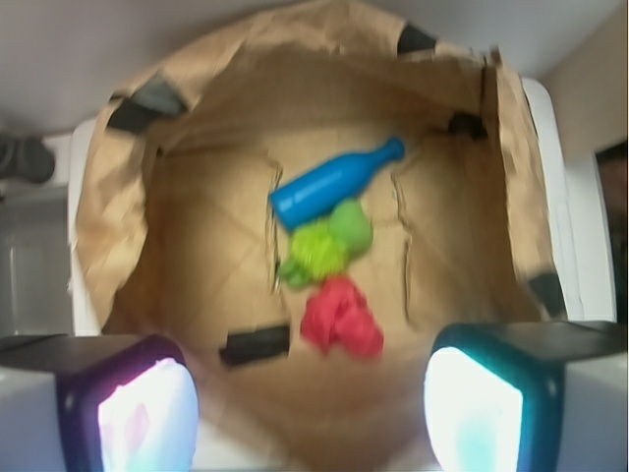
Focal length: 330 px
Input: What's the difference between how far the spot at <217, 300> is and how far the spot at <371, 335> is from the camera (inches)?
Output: Approximately 1.4 inches.
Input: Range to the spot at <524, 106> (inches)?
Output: Approximately 5.3 inches.
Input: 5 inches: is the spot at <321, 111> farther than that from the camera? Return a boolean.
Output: True
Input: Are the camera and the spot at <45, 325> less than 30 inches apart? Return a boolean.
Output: True
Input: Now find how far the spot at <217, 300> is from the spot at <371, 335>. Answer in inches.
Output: Approximately 4.4 inches.
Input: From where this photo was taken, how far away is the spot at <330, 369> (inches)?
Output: Approximately 9.1 inches.
